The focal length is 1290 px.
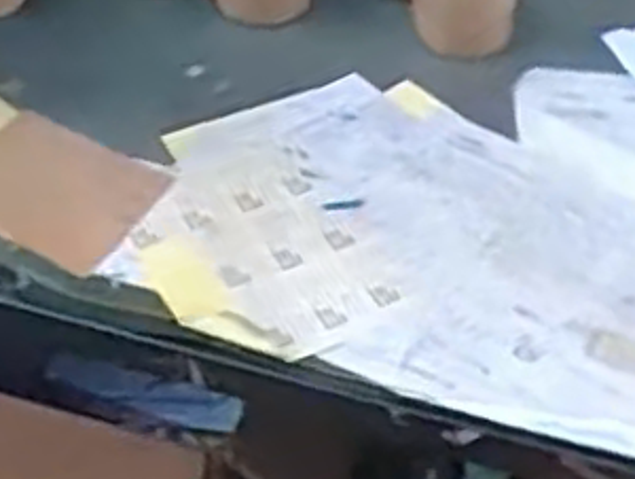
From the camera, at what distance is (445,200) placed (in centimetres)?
93.1

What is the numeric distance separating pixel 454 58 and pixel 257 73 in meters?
0.160

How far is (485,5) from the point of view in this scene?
1.025 m

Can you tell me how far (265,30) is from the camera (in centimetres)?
106.7

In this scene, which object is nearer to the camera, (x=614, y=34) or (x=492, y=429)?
(x=492, y=429)

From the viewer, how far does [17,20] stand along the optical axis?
41.74 inches

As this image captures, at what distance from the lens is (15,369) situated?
3.659 feet

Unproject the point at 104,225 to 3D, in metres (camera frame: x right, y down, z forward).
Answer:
(-0.152, -0.010, 0.923)

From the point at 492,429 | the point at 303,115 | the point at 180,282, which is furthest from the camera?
the point at 303,115

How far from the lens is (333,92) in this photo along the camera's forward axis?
39.51 inches

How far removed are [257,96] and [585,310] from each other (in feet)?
1.120

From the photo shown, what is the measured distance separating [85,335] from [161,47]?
0.291 metres

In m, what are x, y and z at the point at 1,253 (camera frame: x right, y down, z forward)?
(-0.213, 0.009, 0.870)

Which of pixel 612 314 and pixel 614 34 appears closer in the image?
pixel 612 314

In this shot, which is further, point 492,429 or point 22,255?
point 22,255

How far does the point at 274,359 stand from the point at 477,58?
0.354 m

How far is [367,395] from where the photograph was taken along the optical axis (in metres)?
0.814

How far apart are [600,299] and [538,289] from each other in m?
0.043

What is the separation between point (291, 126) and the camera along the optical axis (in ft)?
3.191

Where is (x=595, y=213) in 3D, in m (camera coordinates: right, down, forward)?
(0.198, -0.019, 0.918)

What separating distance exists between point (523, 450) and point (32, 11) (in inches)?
21.61

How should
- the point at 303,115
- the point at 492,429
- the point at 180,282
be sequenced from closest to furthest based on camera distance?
the point at 492,429
the point at 180,282
the point at 303,115

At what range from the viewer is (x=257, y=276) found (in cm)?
86.8
